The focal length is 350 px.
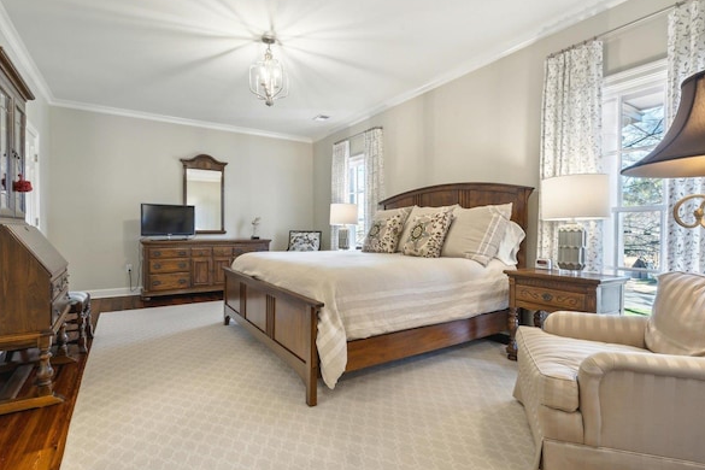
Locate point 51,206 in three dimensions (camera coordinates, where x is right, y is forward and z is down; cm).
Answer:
(-427, 491, -40)

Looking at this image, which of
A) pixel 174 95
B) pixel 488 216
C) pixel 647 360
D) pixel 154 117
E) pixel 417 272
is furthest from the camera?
pixel 154 117

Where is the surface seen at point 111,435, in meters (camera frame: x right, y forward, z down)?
(-1.21, 1.74, 1.01)

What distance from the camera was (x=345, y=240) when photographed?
527cm

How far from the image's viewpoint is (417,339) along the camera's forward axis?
8.36ft

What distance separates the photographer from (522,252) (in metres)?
3.42

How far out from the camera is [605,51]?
281 centimetres

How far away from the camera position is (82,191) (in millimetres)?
5153

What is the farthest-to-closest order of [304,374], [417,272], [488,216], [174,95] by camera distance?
1. [174,95]
2. [488,216]
3. [417,272]
4. [304,374]

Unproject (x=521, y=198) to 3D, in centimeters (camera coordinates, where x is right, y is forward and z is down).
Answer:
(157, 333, -34)

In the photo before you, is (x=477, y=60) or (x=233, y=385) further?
(x=477, y=60)

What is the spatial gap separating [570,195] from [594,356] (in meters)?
1.45

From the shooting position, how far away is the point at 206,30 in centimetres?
316

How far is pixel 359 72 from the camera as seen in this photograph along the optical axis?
4.06 meters

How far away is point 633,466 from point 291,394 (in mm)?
1704

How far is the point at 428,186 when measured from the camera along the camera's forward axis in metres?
4.41

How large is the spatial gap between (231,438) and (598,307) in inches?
91.9

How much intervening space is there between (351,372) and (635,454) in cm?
161

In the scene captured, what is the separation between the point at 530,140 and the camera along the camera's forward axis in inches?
131

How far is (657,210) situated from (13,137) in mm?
4453

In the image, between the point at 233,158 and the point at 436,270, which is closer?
the point at 436,270

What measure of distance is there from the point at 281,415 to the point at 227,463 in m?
0.44

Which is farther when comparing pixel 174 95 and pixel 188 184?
pixel 188 184
